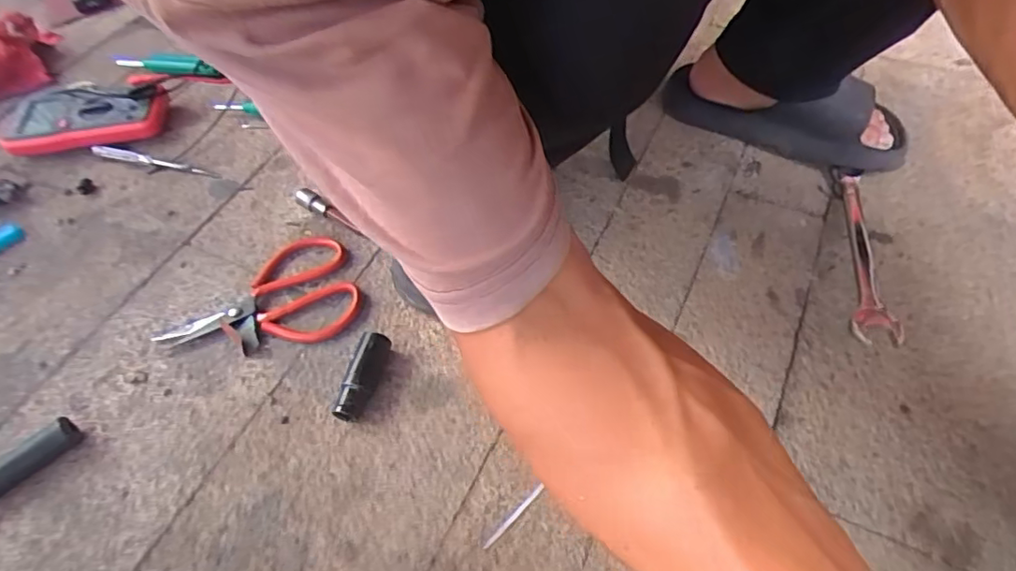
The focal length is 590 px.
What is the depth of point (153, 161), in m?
0.709
